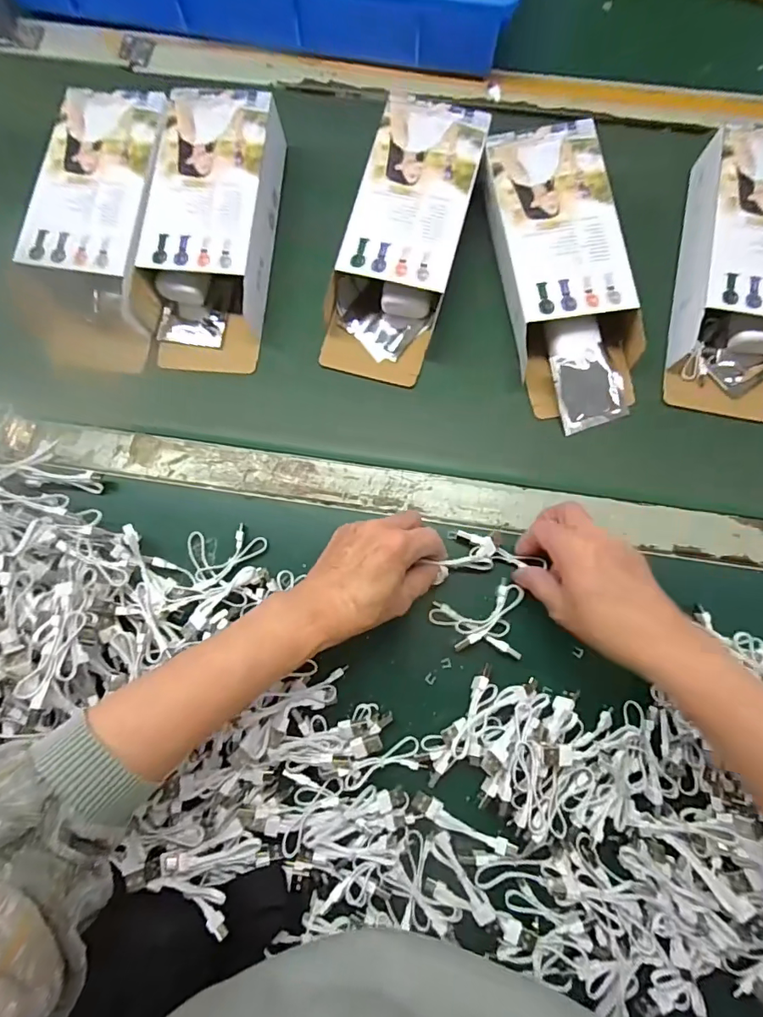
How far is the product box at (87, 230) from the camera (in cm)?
45.4
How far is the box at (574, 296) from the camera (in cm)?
43.7
